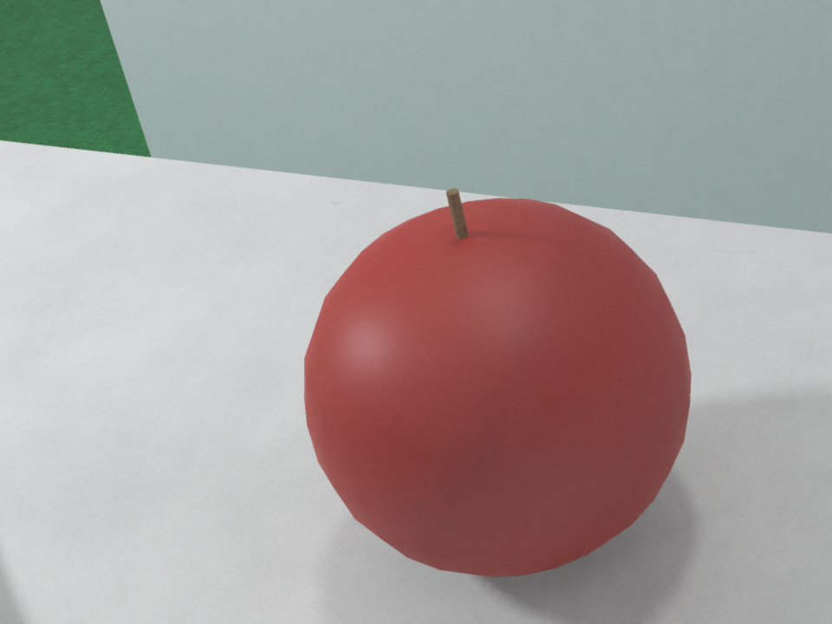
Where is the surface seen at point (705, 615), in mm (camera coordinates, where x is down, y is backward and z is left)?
(61, -362, -58)

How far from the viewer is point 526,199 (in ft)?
1.238

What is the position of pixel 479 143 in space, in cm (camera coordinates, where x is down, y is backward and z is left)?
(-8.9, -96.0, -3.4)

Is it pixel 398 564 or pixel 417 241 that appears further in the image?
pixel 398 564

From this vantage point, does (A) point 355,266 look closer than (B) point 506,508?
No

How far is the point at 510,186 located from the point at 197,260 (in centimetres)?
45.7

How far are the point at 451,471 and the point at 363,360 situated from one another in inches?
1.09

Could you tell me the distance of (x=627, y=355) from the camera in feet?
1.138

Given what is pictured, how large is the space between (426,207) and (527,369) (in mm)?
190

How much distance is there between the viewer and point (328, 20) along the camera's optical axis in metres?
0.965

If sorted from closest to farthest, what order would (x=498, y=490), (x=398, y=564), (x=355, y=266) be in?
(x=498, y=490) → (x=355, y=266) → (x=398, y=564)

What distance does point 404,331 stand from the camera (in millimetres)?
346

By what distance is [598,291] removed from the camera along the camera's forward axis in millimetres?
349

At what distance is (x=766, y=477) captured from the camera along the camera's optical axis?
393mm

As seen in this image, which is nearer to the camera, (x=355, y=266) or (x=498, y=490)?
(x=498, y=490)

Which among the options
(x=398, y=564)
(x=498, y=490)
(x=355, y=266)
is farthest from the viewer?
(x=398, y=564)

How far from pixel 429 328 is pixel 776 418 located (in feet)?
0.344

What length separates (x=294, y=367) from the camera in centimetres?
46.8

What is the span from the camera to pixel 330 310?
1.199ft

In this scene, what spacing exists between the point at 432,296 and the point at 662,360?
47 millimetres

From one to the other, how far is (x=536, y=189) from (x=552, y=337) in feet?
2.040

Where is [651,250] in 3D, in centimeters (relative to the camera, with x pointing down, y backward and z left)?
(-1.6, -47.9, -6.2)

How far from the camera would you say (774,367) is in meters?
0.426
